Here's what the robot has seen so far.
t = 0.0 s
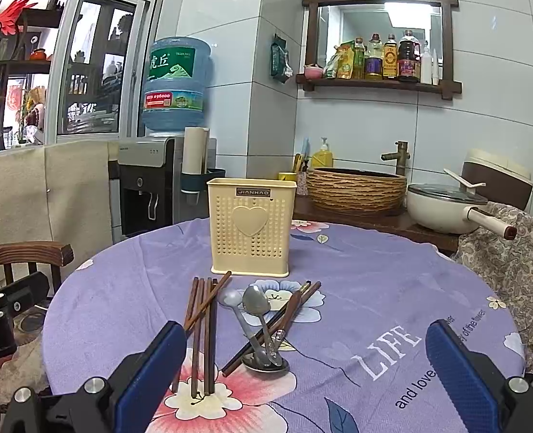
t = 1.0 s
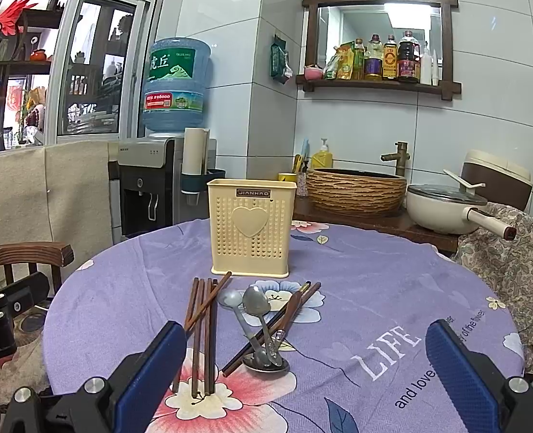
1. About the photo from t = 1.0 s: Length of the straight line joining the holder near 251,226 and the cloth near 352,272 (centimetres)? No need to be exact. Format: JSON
{"answer_cm": 20}
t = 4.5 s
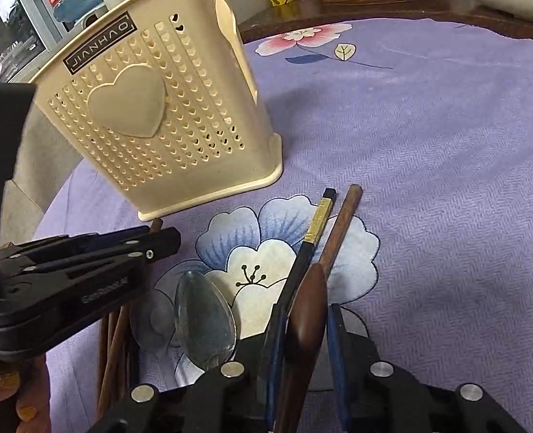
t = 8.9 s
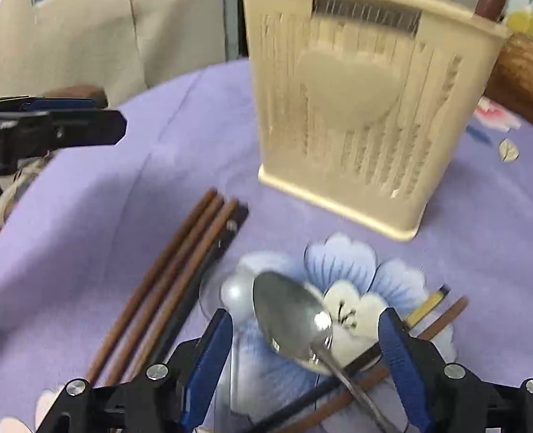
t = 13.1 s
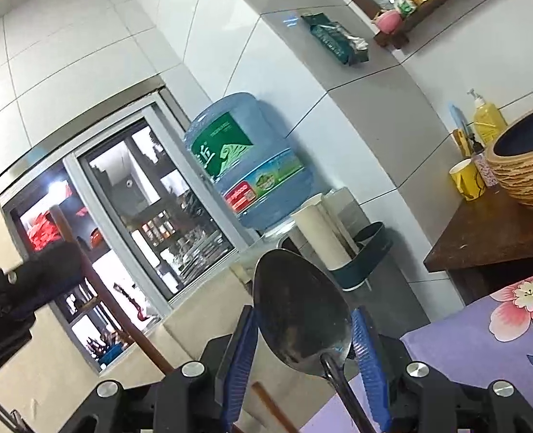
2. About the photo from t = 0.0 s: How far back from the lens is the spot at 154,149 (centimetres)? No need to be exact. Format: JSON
{"answer_cm": 100}
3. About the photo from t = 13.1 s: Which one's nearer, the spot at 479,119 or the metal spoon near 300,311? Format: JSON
{"answer": "metal spoon near 300,311"}
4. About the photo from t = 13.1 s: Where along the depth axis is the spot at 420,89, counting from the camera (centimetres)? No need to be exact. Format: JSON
{"answer_cm": 85}
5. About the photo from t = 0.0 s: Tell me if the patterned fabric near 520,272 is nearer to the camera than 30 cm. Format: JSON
{"answer": false}
